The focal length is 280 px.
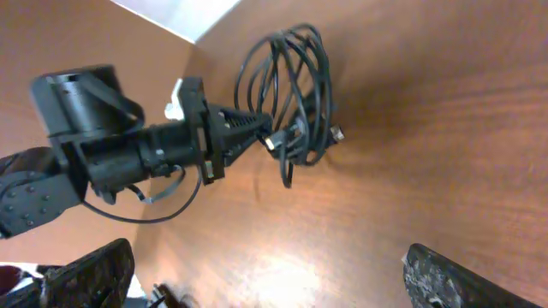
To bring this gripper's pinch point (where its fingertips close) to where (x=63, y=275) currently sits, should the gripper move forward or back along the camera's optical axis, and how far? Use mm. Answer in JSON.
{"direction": "back", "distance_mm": 29}

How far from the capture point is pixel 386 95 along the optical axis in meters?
0.29

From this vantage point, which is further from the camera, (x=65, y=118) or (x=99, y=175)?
(x=99, y=175)

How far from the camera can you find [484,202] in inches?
7.68

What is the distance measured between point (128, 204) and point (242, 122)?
2.405ft

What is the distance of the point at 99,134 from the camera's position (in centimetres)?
26.1

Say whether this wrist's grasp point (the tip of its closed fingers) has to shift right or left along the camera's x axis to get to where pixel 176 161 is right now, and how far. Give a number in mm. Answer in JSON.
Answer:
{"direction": "left", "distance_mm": 102}

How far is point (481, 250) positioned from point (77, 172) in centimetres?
34.3

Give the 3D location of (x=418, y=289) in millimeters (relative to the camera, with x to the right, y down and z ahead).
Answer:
(46, 43, 87)

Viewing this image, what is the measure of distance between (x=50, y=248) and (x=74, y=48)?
587mm

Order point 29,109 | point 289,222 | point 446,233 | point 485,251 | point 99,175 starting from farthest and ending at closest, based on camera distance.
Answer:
point 29,109, point 289,222, point 99,175, point 446,233, point 485,251

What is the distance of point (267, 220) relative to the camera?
38.3 cm

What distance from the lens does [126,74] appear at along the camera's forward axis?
2.952 ft

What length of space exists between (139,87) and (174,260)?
597 mm

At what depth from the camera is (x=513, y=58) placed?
206 mm

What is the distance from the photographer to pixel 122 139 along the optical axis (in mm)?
281

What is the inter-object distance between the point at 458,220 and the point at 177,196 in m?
0.62

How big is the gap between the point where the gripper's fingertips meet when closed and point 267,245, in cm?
28.7

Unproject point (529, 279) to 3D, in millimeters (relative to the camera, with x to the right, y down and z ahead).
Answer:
(156, 76, 167)

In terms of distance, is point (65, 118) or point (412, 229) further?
point (65, 118)

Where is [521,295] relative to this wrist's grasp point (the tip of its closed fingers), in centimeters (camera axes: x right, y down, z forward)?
(15.2, 5.2, 7.3)

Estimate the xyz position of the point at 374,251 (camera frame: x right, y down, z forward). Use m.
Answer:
(0.093, 0.089, 0.249)

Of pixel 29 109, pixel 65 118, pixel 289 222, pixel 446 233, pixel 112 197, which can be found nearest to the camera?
pixel 446 233

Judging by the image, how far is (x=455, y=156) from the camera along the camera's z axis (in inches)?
8.61

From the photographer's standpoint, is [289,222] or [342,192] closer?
[342,192]

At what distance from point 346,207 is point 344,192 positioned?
1.6cm

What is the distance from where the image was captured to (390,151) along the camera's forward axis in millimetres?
265
